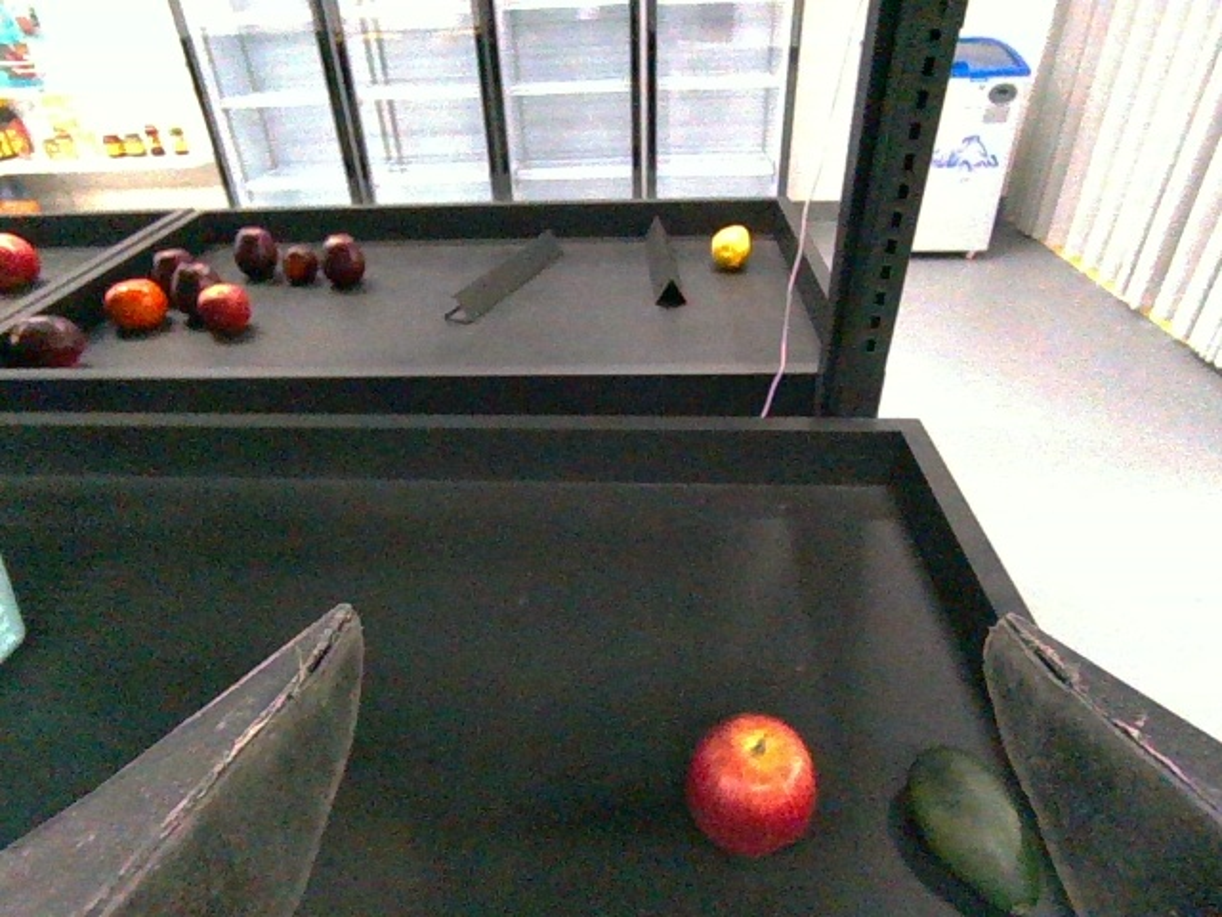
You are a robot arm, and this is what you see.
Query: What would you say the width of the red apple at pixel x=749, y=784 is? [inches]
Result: About 3.2in across.
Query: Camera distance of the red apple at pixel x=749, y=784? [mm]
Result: About 460mm.
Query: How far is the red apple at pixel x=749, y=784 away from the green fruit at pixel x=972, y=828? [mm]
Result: ~134mm
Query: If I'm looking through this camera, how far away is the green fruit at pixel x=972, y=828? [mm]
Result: Roughly 450mm.
